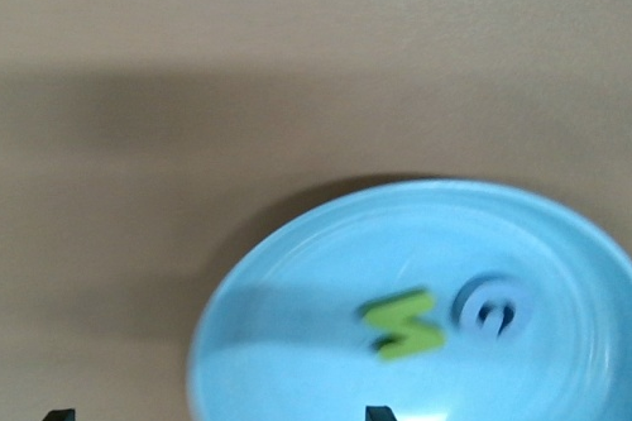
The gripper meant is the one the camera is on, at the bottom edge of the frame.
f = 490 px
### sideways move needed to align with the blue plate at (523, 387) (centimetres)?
right: 13.9

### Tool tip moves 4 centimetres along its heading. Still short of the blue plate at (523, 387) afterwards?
yes

